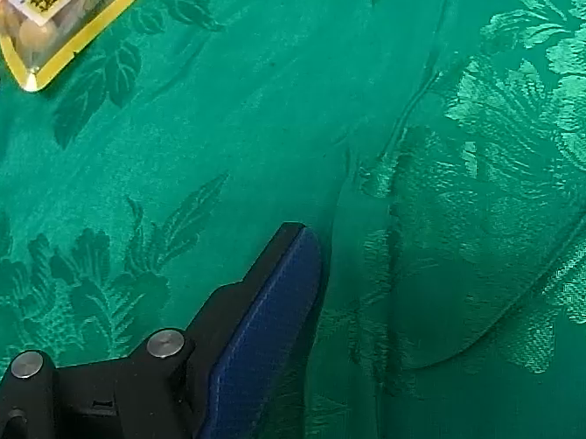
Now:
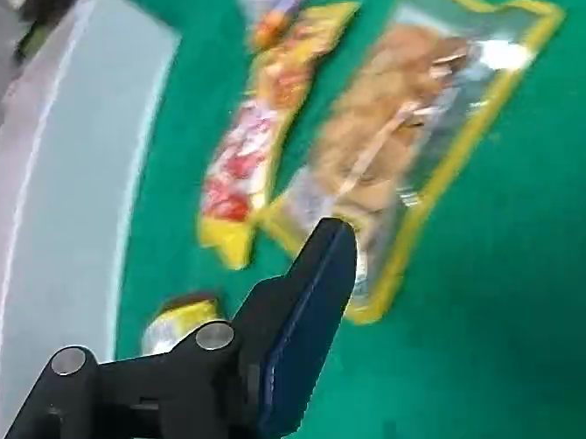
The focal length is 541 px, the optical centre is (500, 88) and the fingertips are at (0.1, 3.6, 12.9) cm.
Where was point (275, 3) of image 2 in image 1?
out of view
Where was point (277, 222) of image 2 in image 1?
[0, 10]
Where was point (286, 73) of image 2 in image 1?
out of view
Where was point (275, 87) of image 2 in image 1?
out of view
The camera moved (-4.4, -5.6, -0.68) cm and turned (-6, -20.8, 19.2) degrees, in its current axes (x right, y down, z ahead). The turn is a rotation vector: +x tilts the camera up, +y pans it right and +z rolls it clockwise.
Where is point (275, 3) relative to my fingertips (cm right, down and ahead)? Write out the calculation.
Same point in image 1: out of view, so can't triangulate
Depth ≈ 31.8 cm
Right of the camera ≈ -14.2 cm
Down from the camera ≈ -5.4 cm
Offset = (right, down, depth) − fingertips = (-14.2, -5.4, 31.8) − (0.1, 3.6, 12.9) = (-14.3, -9.0, 18.9) cm
Between the fingers? no
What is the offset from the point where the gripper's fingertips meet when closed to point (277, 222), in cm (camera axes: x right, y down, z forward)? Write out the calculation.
Same point in image 1: (0, 10)
Lens distortion: too large to triangulate
Depth ≈ 24.4 cm
Right of the camera ≈ -11.0 cm
Down from the camera ≈ 6.6 cm
Offset = (right, down, depth) − fingertips = (-11.0, 6.6, 24.4) − (0.1, 3.6, 12.9) = (-11.1, 3.0, 11.5) cm
Between the fingers? no
